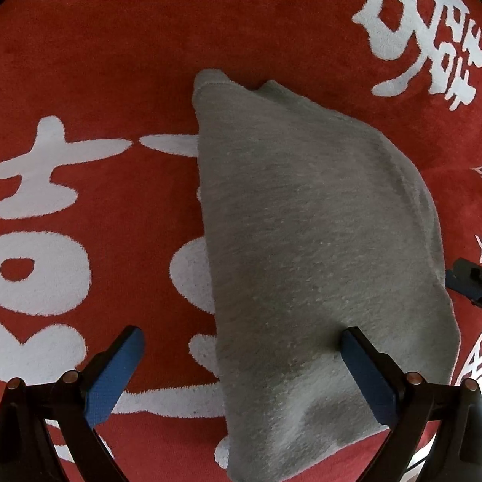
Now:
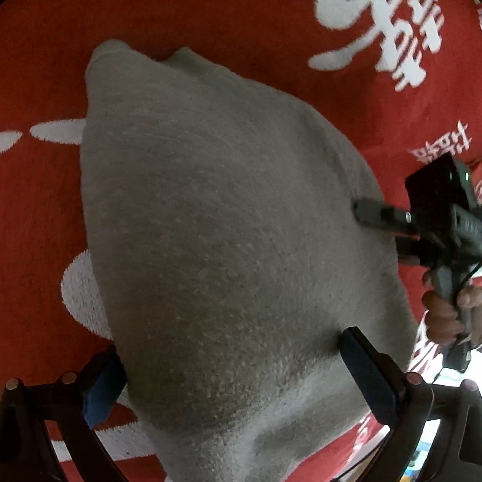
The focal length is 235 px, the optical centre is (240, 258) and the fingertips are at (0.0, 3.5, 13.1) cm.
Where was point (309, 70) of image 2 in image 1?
[373, 97]
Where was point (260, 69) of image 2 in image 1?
[334, 98]
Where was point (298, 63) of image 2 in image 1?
[364, 91]
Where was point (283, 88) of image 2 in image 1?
[354, 114]
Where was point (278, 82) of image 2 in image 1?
[350, 109]
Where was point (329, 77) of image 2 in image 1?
[391, 102]
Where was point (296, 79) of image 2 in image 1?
[363, 105]
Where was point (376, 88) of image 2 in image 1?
[432, 110]
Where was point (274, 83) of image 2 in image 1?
[346, 110]
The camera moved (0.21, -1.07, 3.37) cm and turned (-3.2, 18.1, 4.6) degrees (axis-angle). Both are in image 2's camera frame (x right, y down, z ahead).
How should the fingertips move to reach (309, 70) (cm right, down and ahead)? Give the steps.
Same point in image 1: (373, 97)
Lens distortion: too large to triangulate
Depth ≈ 13.9 cm
Right of the camera ≈ 5.6 cm
Down from the camera ≈ -15.4 cm
Offset = (right, down, depth) - fingertips = (5.6, -15.4, 13.9) - (0.0, 3.5, 13.1) = (5.6, -18.9, 0.8) cm
Would the fingertips close on that exact spot? no
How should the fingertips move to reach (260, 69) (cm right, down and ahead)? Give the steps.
Same point in image 1: (334, 98)
Lens distortion: too large to triangulate
Depth ≈ 13.4 cm
Right of the camera ≈ 1.6 cm
Down from the camera ≈ -14.3 cm
Offset = (right, down, depth) - fingertips = (1.6, -14.3, 13.4) - (0.0, 3.5, 13.1) = (1.6, -17.8, 0.3) cm
Would the fingertips close on that exact spot? no
